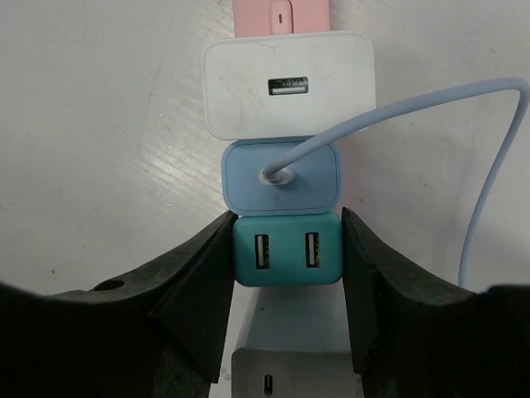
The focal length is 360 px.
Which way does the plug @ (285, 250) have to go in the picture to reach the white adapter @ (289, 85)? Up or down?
up

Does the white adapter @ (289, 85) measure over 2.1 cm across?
yep

